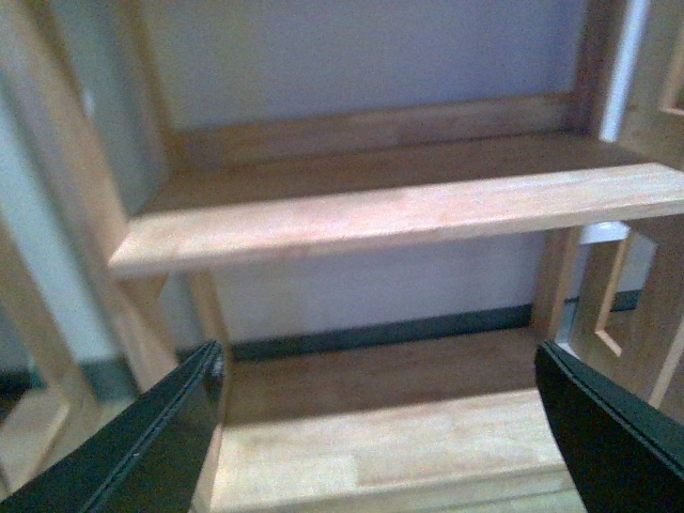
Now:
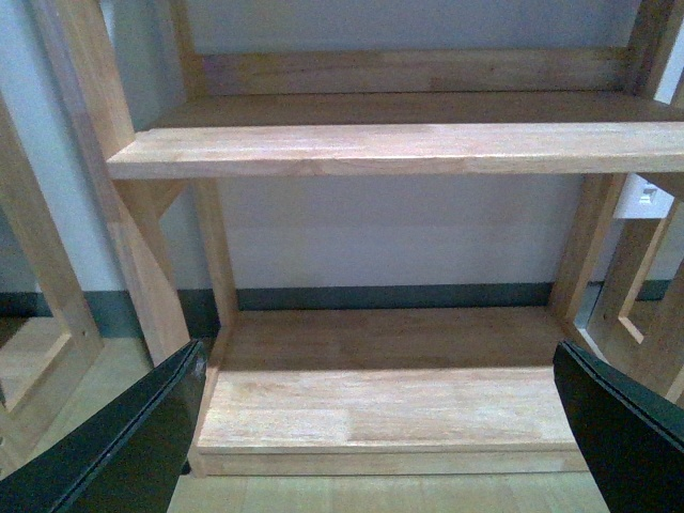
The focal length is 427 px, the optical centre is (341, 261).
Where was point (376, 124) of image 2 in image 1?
[354, 192]
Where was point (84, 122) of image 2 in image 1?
[86, 230]
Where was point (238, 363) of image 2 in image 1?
[241, 418]
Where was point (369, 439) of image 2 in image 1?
[377, 482]
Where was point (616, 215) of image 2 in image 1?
[581, 241]
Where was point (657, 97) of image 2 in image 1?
[602, 137]
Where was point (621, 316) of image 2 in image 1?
[598, 330]
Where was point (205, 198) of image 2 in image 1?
hidden
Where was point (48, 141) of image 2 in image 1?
[36, 223]
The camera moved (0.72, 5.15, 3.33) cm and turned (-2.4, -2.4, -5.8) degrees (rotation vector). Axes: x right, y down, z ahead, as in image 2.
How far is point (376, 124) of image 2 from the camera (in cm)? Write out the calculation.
In image 1: (354, 192)
Lens distortion: small
Without the rotation = (354, 192) rotated by (2.4, 2.4, 5.8) degrees = (380, 176)
Parallax in y = 176 − 124 = 52 px
Pixels from centre = 176 − 261 = -85 px
Depth = (focal length × move down − pixels from centre × move ahead) / parallax = (427 × 5.15 − (-85) × 3.33) / 52 = (2199.05 − (-283.05)) / 52 = 2482.1 / 52 = 47.7 cm
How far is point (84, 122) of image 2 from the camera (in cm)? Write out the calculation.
In image 1: (86, 230)
Lens distortion: small
Without the rotation = (86, 230) rotated by (2.4, 2.4, 5.8) degrees = (114, 189)
Parallax in y = 189 − 122 = 67 px
Pixels from centre = 189 − 261 = -72 px
Depth = (focal length × move down − pixels from centre × move ahead) / parallax = (427 × 5.15 − (-72) × 3.33) / 67 = (2199.05 − (-239.76)) / 67 = 2438.81 / 67 = 36.4 cm
